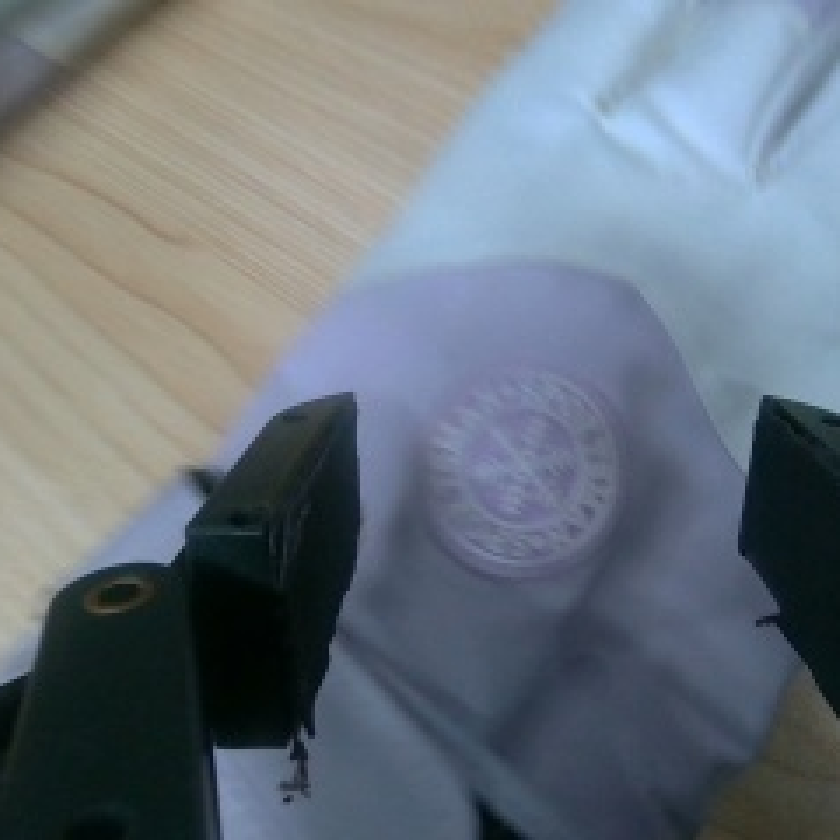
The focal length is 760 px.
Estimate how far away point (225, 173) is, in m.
0.182
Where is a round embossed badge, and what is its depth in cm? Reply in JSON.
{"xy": [523, 446], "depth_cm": 13.6}
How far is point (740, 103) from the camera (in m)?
0.162
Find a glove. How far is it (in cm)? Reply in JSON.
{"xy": [684, 243], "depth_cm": 15.8}
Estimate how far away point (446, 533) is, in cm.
13.0
